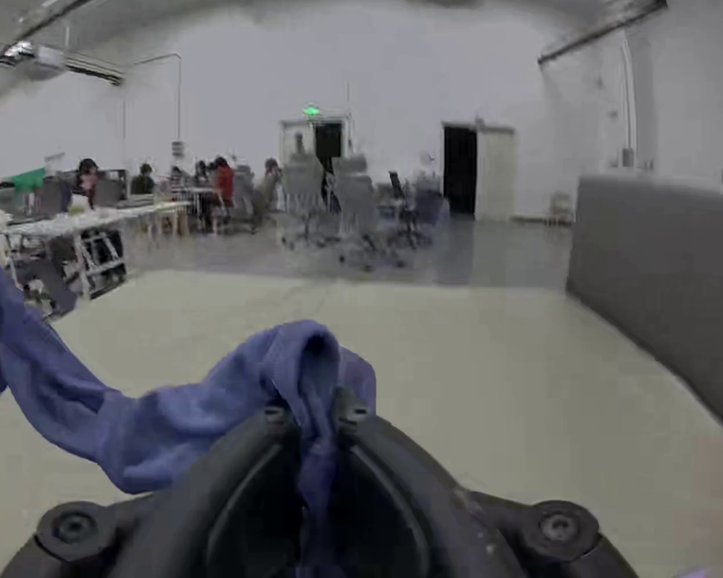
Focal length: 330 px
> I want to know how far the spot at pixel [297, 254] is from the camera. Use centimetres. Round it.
379 cm.
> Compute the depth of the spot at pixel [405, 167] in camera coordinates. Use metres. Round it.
6.70 m.
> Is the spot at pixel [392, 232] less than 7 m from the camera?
Yep.
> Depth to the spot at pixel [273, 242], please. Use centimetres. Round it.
440 cm.
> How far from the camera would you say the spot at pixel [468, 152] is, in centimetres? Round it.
657 cm.
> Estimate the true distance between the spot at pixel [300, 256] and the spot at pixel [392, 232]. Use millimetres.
1091 mm.
